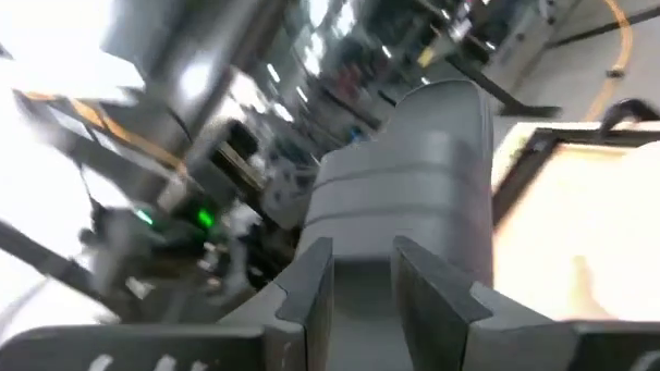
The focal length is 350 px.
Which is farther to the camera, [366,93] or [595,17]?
[366,93]

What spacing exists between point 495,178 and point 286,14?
3.326 meters

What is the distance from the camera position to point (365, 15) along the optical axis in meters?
3.636

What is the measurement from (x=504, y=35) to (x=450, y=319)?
4137 mm

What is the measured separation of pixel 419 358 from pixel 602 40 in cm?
319.2

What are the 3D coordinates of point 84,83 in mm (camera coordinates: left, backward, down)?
(1334, -1918, -556)

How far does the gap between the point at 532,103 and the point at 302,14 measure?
2315 millimetres

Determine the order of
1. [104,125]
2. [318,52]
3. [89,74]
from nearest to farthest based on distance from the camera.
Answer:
1. [89,74]
2. [104,125]
3. [318,52]

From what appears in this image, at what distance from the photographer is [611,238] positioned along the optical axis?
476 mm

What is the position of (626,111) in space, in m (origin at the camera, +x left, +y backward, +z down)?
(-0.473, -0.555, -0.118)

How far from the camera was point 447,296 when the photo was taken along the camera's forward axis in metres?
0.067

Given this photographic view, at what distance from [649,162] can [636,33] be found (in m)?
2.410

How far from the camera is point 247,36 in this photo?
3407mm

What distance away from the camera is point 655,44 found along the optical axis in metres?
1.971

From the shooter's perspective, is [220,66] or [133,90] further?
[220,66]

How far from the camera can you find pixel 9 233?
0.651m

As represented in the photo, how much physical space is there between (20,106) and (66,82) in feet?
4.646

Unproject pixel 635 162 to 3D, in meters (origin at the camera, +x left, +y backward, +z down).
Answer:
(-0.447, -0.509, -0.034)

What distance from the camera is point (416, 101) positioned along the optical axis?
0.828 feet

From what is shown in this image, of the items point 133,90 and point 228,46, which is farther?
point 228,46

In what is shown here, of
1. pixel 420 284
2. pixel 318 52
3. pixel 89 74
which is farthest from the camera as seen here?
pixel 318 52

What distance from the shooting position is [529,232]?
0.627 metres

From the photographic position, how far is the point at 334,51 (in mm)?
3684
